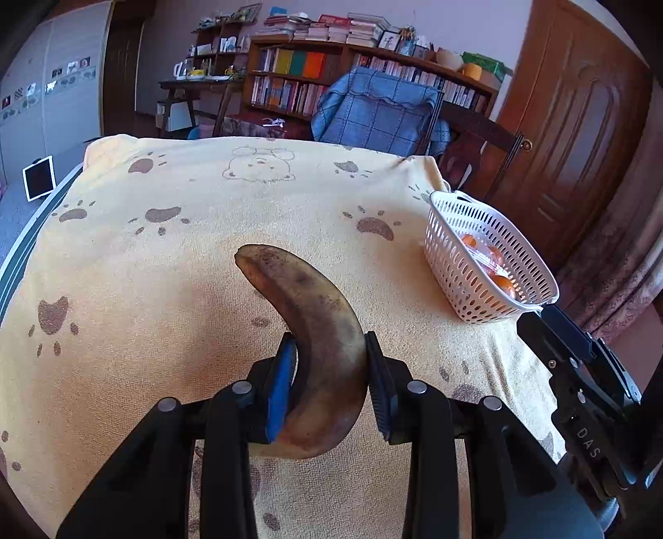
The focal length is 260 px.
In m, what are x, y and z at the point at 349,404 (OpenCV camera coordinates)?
(0.008, 0.053, 0.094)

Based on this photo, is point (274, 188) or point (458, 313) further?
point (274, 188)

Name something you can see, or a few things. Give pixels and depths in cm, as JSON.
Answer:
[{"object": "brown-spotted banana", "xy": [315, 315], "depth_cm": 11.1}, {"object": "yellow paw-print towel", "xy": [166, 270], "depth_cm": 18.4}]

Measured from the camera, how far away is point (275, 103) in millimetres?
1466

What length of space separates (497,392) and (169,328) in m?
0.285

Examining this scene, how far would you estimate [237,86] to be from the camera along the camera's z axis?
1.449 meters

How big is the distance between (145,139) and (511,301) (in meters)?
0.547

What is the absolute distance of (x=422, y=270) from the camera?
0.269m

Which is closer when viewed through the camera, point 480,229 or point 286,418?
point 286,418

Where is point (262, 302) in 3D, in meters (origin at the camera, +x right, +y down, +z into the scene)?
(-0.053, 0.022, 0.195)

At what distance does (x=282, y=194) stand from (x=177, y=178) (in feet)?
0.473

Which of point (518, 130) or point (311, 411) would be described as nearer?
point (311, 411)

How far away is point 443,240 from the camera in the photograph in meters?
0.225

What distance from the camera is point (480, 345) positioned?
0.717 feet

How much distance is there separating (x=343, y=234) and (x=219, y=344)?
6.66 inches

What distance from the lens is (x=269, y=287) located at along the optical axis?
0.407 feet

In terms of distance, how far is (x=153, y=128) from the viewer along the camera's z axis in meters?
2.358

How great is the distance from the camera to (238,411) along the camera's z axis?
65 mm
